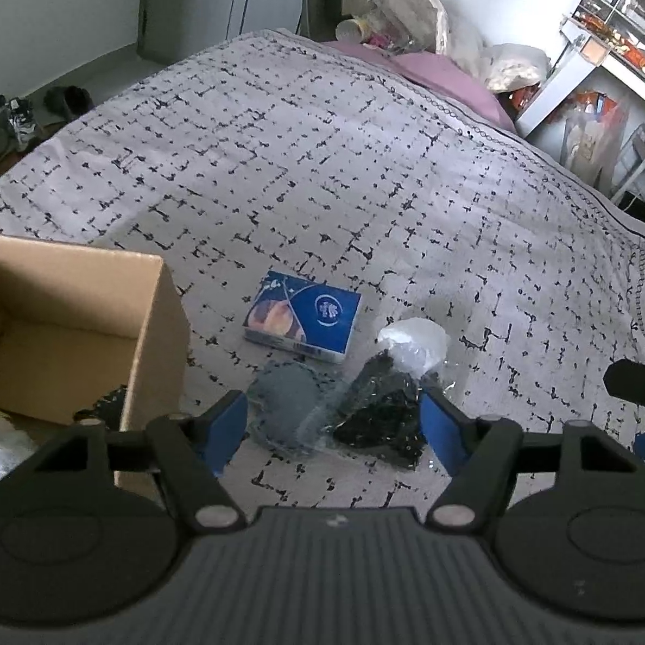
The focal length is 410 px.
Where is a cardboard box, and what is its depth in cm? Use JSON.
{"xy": [27, 327], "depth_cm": 22.7}
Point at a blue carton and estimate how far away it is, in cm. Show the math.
Location: (299, 315)
Edge pixels: (253, 303), (352, 329)
Size in the image = sqrt((352 - 253)^2 + (329 - 303)^2) = 102 px
Real size: about 6.9 cm
Depth = focal length * real size / size in the image = 410 * 6.9 / 102 = 27.7 cm
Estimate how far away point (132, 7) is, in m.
1.10
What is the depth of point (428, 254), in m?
0.36
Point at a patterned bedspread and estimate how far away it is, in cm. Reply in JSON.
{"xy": [274, 151], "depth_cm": 40.1}
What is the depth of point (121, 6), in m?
1.05
